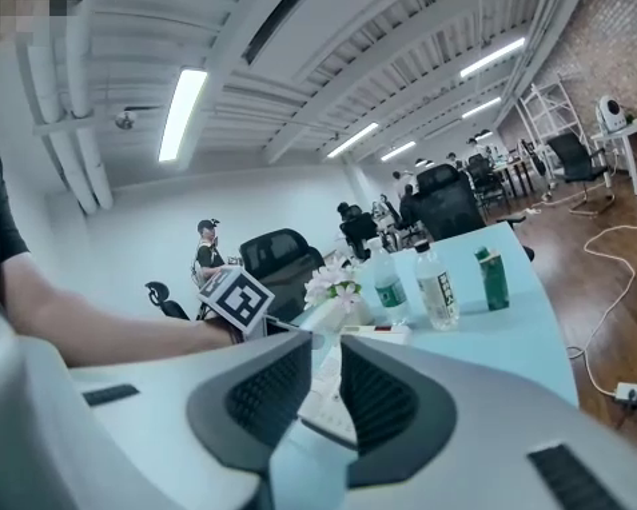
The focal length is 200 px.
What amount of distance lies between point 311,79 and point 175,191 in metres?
2.717

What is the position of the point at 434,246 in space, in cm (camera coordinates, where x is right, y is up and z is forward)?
(56.2, 3.3, 89.0)

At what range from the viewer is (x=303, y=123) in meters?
2.859

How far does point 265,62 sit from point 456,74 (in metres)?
3.745

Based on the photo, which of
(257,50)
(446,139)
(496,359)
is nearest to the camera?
(496,359)

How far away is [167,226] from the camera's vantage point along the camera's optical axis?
266.2cm

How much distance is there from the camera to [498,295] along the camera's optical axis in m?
0.320

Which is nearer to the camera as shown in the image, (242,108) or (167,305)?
(167,305)

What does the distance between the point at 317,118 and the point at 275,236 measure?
9.174 ft

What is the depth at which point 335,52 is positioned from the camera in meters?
1.864

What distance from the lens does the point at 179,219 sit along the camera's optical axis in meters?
2.773

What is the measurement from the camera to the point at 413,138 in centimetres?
447.2

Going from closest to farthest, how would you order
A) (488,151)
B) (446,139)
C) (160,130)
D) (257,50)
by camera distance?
(257,50) → (160,130) → (488,151) → (446,139)

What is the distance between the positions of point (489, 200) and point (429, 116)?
2510mm

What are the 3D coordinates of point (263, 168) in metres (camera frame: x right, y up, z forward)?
(-1.114, 1.704, 3.744)

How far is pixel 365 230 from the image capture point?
2905 mm

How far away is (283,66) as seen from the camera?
60.09 inches

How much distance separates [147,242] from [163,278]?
0.576m

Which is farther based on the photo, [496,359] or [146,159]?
[146,159]

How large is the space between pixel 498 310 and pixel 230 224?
137.62 inches

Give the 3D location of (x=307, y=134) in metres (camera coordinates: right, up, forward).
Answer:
(-0.249, 2.549, 3.813)

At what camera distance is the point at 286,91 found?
2361mm

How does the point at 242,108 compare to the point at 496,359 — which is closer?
the point at 496,359
